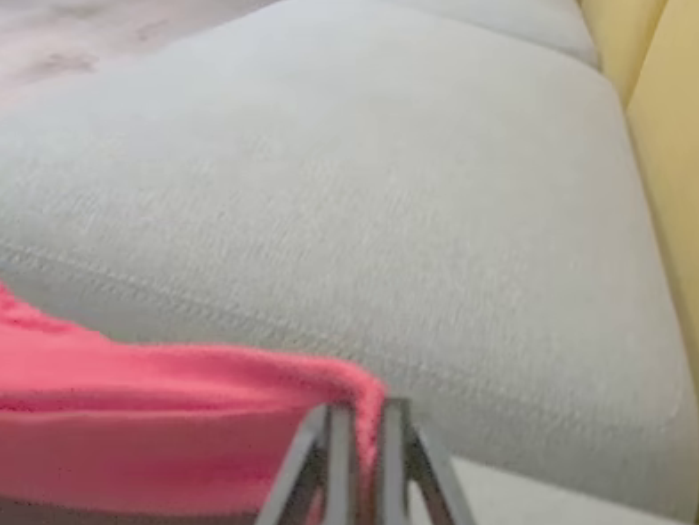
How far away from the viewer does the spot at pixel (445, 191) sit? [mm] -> 666 mm.
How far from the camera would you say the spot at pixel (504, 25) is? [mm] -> 1512 mm.
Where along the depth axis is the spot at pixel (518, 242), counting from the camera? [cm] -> 62.2 cm.
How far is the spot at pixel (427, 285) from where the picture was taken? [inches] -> 21.1 in.
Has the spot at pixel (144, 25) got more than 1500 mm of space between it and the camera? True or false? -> True.
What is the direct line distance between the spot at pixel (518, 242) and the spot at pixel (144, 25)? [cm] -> 201.8 cm.
